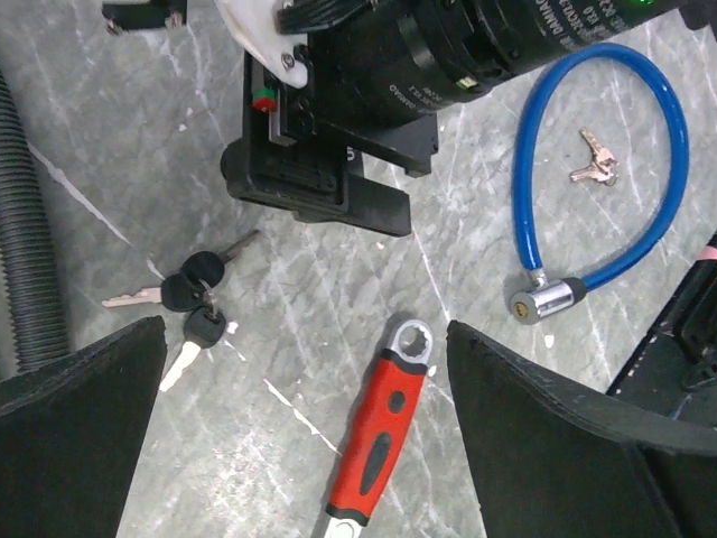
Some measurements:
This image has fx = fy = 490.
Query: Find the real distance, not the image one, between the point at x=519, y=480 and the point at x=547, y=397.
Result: Approx. 1.9 cm
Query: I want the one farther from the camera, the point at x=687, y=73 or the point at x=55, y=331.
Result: The point at x=687, y=73
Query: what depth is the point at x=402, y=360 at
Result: Approx. 31.8 cm
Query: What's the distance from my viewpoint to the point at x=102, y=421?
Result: Approx. 10.3 cm
